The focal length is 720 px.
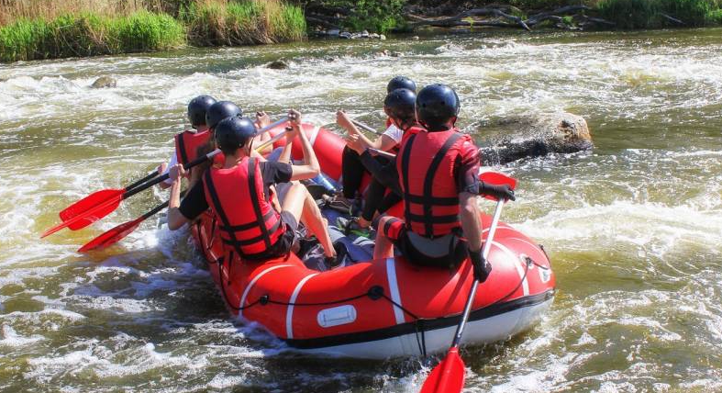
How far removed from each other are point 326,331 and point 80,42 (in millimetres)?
13124

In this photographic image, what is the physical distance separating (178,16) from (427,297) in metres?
15.0

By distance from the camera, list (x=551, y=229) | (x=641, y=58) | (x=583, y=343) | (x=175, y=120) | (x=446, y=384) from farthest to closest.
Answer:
(x=641, y=58) > (x=175, y=120) > (x=551, y=229) > (x=583, y=343) > (x=446, y=384)

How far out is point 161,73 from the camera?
12397 millimetres

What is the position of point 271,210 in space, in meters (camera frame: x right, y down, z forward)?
(-0.50, 0.08, 4.04)

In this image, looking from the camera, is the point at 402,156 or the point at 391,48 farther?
the point at 391,48

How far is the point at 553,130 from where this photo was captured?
23.6 feet

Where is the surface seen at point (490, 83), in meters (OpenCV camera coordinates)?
(1.93, -1.69, 10.71)

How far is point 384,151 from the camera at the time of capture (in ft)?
14.9

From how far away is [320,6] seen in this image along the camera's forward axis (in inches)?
765

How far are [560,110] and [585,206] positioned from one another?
2748 millimetres

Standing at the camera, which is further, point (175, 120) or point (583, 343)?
point (175, 120)

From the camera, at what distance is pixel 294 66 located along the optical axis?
12799mm

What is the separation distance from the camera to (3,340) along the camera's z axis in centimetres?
401

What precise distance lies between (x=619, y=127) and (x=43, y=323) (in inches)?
252

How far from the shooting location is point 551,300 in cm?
383

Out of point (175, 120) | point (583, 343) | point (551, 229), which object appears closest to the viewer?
point (583, 343)

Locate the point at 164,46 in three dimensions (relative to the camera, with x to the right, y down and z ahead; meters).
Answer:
(-4.27, -3.26, 15.72)

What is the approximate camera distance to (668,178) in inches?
249

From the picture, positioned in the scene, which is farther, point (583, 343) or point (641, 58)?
point (641, 58)

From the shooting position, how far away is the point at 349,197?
516 centimetres

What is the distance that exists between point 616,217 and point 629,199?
500 mm

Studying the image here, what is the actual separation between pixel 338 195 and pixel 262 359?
1.83m
